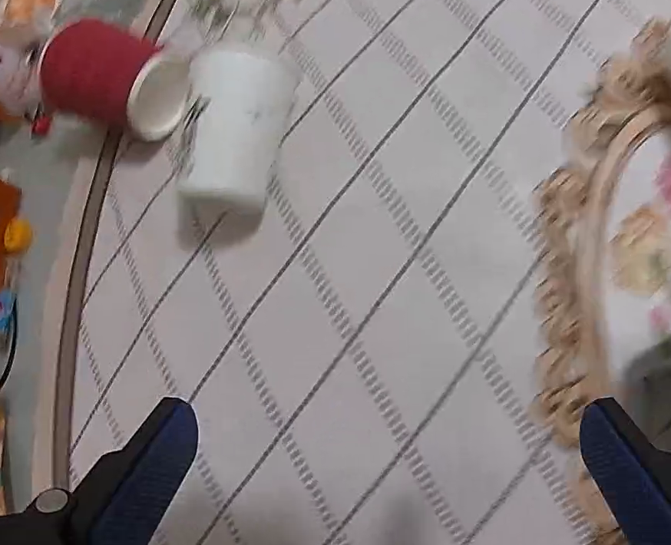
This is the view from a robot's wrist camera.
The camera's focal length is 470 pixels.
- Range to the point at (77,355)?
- Approximately 299 mm.
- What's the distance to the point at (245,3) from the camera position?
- Approximately 342 mm.
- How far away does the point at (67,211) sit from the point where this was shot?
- Approximately 334 mm.
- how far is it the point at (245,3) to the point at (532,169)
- Approximately 269 mm.
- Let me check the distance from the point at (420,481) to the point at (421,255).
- Approximately 121 mm.
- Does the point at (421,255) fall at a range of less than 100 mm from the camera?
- No.
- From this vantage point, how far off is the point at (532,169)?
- Approximately 247 mm.
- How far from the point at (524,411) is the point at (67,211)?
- Approximately 354 mm.
